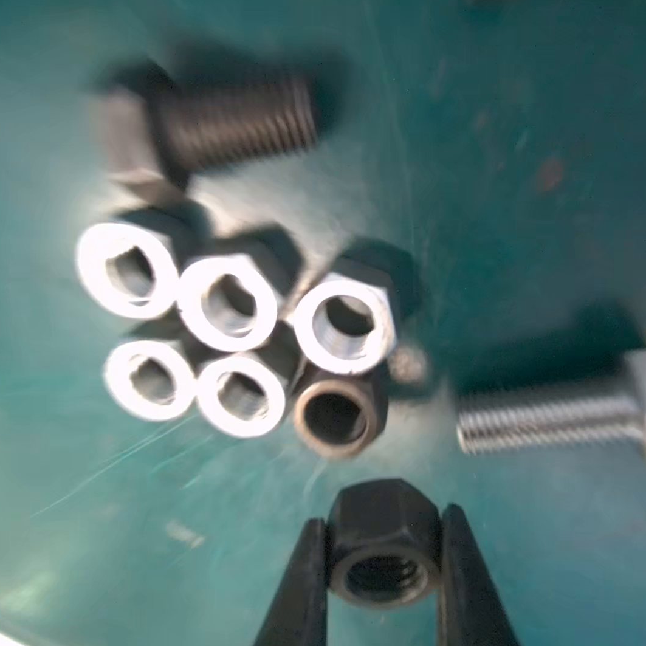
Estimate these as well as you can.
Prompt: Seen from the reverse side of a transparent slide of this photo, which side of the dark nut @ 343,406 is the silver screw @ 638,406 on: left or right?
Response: left

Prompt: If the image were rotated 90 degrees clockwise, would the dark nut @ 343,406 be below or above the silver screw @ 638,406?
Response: above

